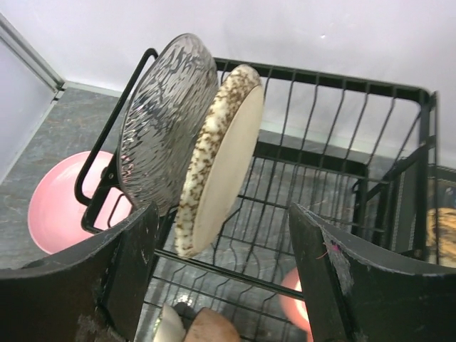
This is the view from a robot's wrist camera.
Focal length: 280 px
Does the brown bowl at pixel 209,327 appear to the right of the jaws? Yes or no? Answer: No.
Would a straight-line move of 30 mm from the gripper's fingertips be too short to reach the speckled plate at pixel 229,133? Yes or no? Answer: Yes.
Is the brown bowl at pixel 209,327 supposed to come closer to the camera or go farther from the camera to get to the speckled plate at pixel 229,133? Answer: Closer.
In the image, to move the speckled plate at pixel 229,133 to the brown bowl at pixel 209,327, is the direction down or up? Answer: Down.
